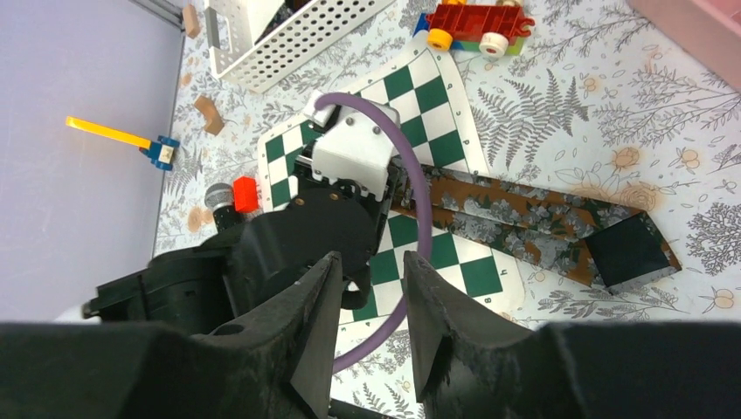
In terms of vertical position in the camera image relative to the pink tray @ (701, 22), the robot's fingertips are further down.
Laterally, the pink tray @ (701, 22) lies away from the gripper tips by 24.0cm to the right.
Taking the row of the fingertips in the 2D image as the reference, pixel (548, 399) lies below it.
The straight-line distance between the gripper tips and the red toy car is 34.0cm.
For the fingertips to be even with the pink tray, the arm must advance 20.2cm.
